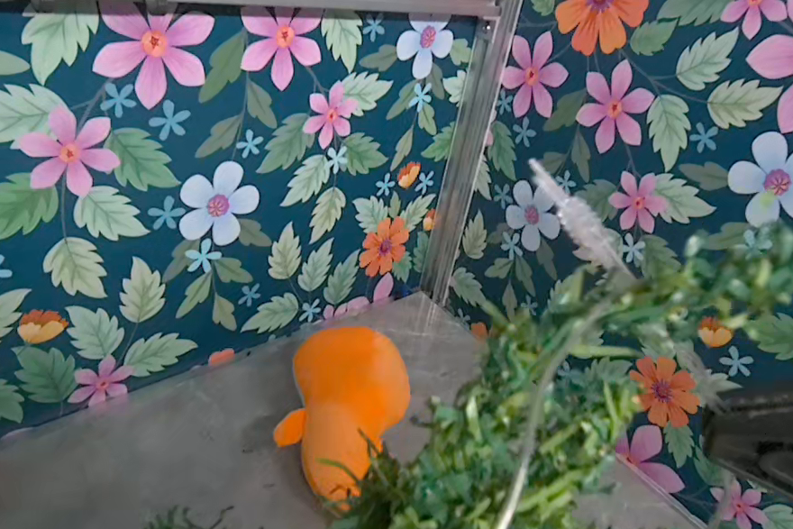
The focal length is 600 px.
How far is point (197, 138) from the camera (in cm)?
57.2
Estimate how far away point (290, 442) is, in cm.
58.6
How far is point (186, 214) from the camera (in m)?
0.60
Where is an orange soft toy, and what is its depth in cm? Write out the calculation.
Location: (350, 371)
Opposite edges: (302, 461), (381, 334)
Span in pixels = sqrt((381 - 302)**2 + (461 - 334)**2) = 150 px
True span ~ 14.2 cm
Distance = focal length * true span / span in pixels = 600 * 14.2 / 150 = 56.8 cm
